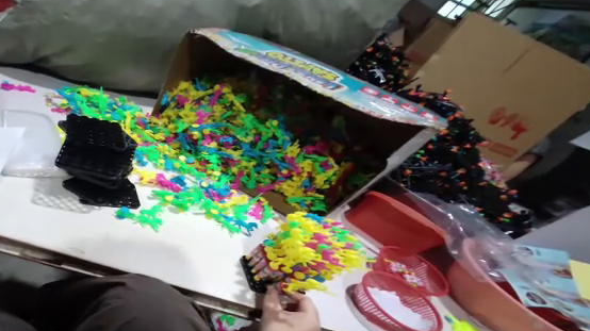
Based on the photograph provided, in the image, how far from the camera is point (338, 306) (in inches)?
21.03

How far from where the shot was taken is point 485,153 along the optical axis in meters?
1.84

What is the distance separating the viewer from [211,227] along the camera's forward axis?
0.55 m

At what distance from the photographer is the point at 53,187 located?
16.66 inches

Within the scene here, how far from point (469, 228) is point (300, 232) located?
0.53 metres

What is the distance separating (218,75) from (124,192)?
48.0cm

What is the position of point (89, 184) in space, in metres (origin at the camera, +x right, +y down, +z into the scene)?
(-0.295, 0.028, 0.436)

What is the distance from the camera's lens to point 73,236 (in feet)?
1.19

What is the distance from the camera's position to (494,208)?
1.18m

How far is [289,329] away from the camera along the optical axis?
0.38 m

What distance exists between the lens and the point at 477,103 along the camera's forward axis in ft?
5.54

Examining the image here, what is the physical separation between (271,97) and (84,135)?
20.19 inches

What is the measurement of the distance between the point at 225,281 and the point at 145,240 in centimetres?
14.1

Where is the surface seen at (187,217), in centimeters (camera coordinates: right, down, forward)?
(-17.2, 10.9, 53.4)

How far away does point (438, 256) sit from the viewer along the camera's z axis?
0.89m

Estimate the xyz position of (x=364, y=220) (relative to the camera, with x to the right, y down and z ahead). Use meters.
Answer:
(0.152, 0.174, 0.862)

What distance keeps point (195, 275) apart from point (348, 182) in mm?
489
